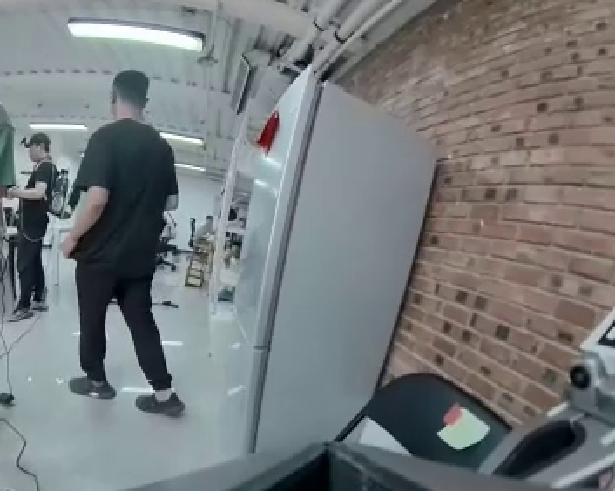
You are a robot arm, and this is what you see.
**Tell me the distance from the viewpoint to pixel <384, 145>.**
85.4 cm.

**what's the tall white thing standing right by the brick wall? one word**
Fridge

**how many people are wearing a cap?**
One person is wearing a cap.

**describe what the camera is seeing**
A bright workshop-like room with people in dark clothes on the left, a tall white fridge in the middle, and a brick wall with a black chair in front of it on the right.

